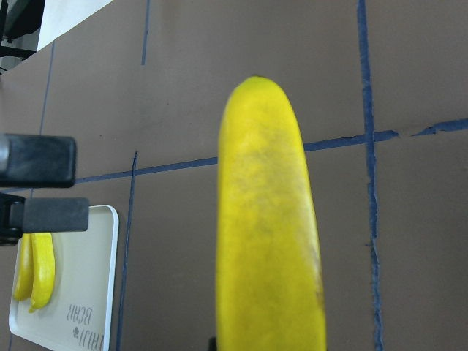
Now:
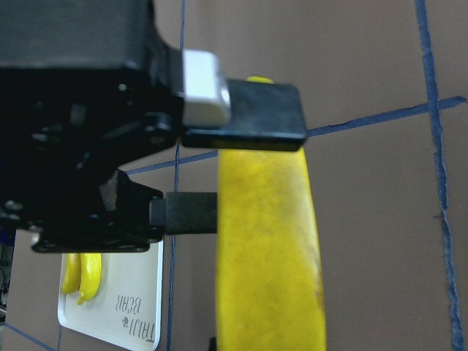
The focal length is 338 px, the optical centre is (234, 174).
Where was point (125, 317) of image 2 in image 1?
[76, 327]
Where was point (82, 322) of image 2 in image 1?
[34, 330]
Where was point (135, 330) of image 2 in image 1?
[85, 341]
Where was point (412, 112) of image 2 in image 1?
[350, 141]
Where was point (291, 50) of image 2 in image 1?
[246, 70]
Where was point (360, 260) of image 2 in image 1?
hidden
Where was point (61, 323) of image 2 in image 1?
[11, 331]
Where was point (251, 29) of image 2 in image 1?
[209, 45]
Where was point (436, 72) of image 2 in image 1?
[374, 105]
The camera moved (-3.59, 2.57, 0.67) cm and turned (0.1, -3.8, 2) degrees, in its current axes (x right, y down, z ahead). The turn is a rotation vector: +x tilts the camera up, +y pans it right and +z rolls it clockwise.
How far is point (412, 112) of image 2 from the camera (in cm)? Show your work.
Same point in image 1: (350, 141)
Lens distortion: small
Without the rotation = (350, 141) rotated by (-0.1, 3.8, -2) degrees = (374, 136)
Shift in x = 374 - 412 = -38 px
Pixels from centre = 374 - 234 = 140 px
Depth = (focal length × move right - pixels from centre × move ahead) / shift = (338 × (-3.59) - 140 × 0.67) / (-38) = (-1213.42 - 93.8) / (-38) = -1307.22 / (-38) = 34.4 cm
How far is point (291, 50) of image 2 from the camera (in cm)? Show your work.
Same point in image 1: (246, 70)
Lens distortion: small
Without the rotation = (246, 70) rotated by (-0.1, 3.8, -2) degrees = (265, 69)
Shift in x = 265 - 291 = -26 px
Pixels from centre = 265 - 234 = 31 px
Depth = (focal length × move right - pixels from centre × move ahead) / shift = (338 × (-3.59) - 31 × 0.67) / (-26) = (-1213.42 - 20.77) / (-26) = -1234.19 / (-26) = 47.5 cm
